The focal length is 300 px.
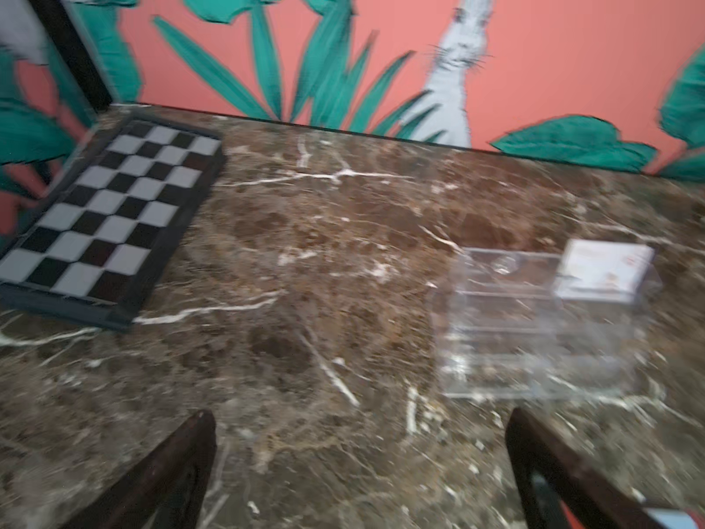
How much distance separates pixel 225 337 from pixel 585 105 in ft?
2.081

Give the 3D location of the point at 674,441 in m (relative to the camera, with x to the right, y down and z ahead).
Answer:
(0.339, 0.174, 0.308)

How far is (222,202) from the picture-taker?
383 mm

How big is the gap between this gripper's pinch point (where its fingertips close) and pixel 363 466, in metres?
0.203

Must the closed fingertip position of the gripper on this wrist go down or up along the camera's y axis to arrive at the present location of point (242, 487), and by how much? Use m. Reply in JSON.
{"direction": "down", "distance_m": 0.120}

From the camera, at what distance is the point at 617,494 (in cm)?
6.1

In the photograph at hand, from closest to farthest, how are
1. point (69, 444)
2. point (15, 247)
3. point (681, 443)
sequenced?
point (69, 444) → point (15, 247) → point (681, 443)

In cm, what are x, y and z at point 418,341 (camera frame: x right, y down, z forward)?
(7.3, 7.8, 32.5)

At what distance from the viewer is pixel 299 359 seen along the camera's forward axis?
0.299 metres

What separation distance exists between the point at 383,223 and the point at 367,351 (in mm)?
165

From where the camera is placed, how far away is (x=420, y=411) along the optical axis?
29.0 cm

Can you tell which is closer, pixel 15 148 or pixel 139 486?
pixel 139 486

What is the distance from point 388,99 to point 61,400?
519 millimetres

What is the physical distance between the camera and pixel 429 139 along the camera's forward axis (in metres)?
0.534

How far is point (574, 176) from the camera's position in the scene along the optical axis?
0.515m

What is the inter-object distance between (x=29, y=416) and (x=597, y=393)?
0.537 meters

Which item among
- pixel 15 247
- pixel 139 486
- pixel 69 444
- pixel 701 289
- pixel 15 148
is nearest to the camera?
pixel 139 486

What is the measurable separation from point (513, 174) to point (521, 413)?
49.6 cm

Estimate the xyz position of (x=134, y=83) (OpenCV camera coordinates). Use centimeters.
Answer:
(-33.1, -25.7, 45.0)

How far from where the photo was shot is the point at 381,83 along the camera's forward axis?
456 millimetres

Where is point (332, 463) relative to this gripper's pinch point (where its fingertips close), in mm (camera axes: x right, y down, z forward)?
(-19, 113, 164)

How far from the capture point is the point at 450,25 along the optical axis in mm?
395

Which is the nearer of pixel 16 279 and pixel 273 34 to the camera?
pixel 16 279

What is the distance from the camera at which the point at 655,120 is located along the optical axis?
501mm

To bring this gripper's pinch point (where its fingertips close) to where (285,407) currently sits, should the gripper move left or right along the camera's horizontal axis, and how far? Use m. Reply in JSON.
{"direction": "left", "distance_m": 0.064}

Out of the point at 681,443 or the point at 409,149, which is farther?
the point at 409,149

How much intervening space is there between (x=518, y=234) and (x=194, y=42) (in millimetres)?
524
